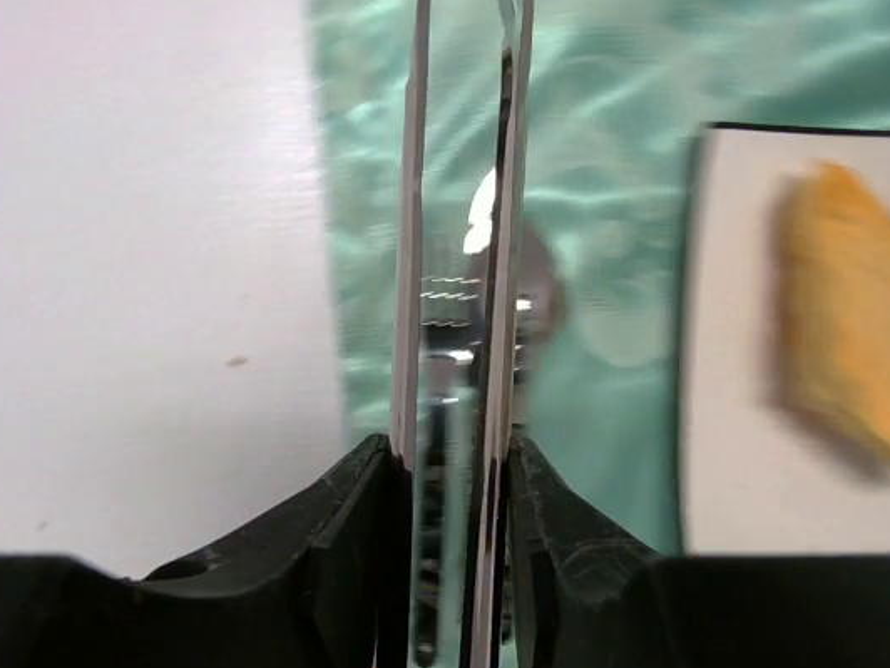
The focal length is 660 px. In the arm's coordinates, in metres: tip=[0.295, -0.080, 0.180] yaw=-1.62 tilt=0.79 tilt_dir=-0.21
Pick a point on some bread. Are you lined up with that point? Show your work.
Bread: pixel (877, 347)
Where the gripper would land, going straight down: (410, 377)
Gap right in the picture ≈ 0.197 m
Gap up in the picture ≈ 0.016 m
Picture right, in the arm's axes = (cos(yaw), sin(yaw)) = (cos(-1.62), sin(-1.62)) = (-0.049, -0.999)
Picture up, in the arm's axes = (-sin(yaw), cos(yaw)) = (0.999, -0.049)
Move = gap right × picture right + gap up × picture up = 0.197 × (-0.049, -0.999) + 0.016 × (0.999, -0.049) = (0.006, -0.198) m
Goal = tip + move = (0.295, -0.080) + (0.006, -0.198) = (0.301, -0.278) m
Distance to move = √(0.006² + (-0.198)²) = 0.198 m
Lined up (within 0.02 m)? 0.198 ≥ 0.02, so no
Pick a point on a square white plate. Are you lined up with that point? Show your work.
Square white plate: pixel (765, 488)
Where the gripper would land, going straight down: (410, 377)
Gap right in the picture ≈ 0.179 m
Gap up in the picture ≈ -0.058 m
Picture right, in the arm's axes = (cos(yaw), sin(yaw)) = (cos(-1.62), sin(-1.62)) = (-0.049, -0.999)
Picture up, in the arm's axes = (-sin(yaw), cos(yaw)) = (0.999, -0.049)
Move = gap right × picture right + gap up × picture up = 0.179 × (-0.049, -0.999) + (-0.058) × (0.999, -0.049) = (-0.067, -0.176) m
Goal = tip + move = (0.295, -0.080) + (-0.067, -0.176) = (0.228, -0.256) m
Distance to move = √((-0.067)² + (-0.176)²) = 0.188 m
Lined up (within 0.02 m)? 0.188 ≥ 0.02, so no
